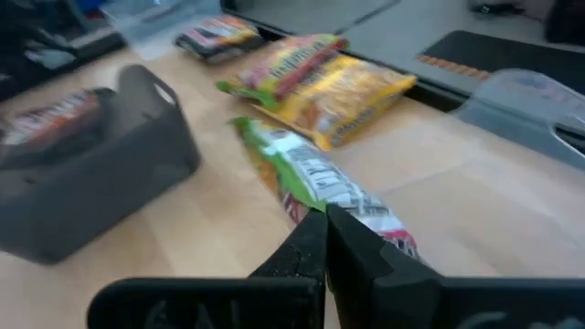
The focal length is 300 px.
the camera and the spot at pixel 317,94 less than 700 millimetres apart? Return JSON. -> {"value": true}
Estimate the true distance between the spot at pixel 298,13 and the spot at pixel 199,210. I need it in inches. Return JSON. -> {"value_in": 118.6}
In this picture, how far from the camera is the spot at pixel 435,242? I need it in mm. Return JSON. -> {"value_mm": 217}
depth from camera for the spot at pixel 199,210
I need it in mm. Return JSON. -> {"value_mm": 279}
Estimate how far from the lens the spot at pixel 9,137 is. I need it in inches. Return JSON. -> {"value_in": 14.7}
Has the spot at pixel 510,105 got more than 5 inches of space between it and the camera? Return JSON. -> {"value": true}
